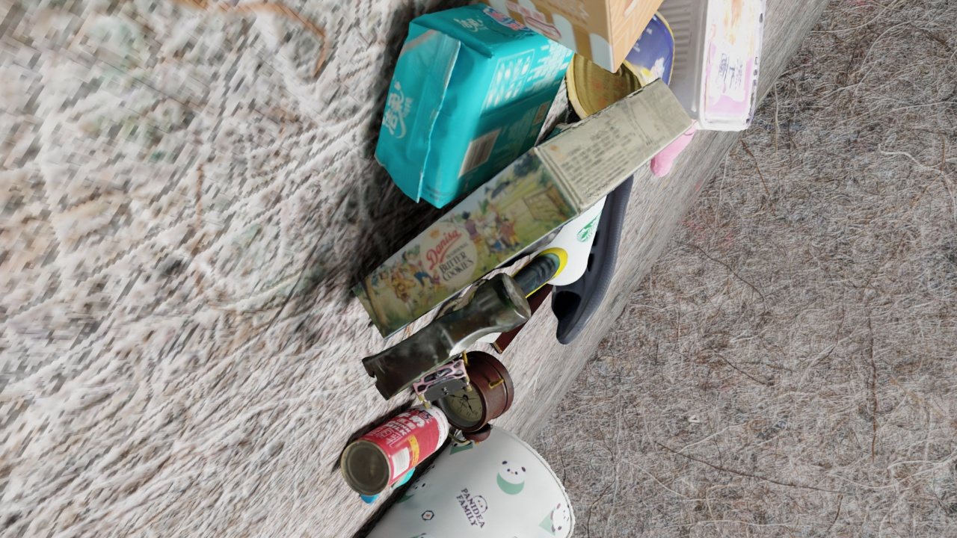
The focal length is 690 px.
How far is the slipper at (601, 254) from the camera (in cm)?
86.7
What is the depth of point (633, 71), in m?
0.529
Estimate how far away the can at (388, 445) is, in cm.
68.4
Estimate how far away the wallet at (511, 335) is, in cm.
90.7
